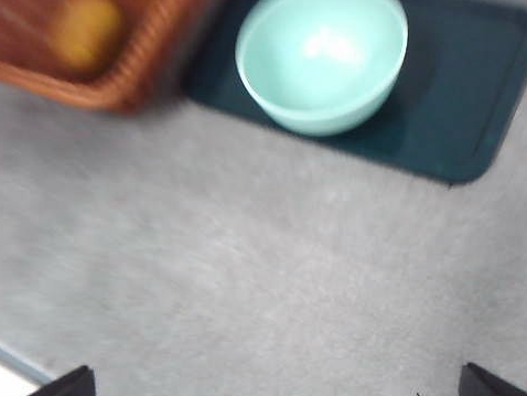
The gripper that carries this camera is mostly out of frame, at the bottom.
Operator: What vertical jog, in the gripper's own frame, puts the fingertips in line with the dark plate at <466, 97>?
1. down 5 cm
2. up 5 cm
Robot: 2.
Operator: how far from the mint-teal bowl at <322, 59> are the gripper tips right now
1. 34 cm
2. 128 cm
3. 66 cm
4. 17 cm
Robot: 1.
Operator: Along the gripper's forward direction, how far do the fingertips have left to the dark plate at <466, 97>?
1. 29 cm
2. 43 cm
Robot: 1.
Operator: Do we move right or left to line up with the dark plate at <466, 97>?
1. right
2. left
Robot: 1.
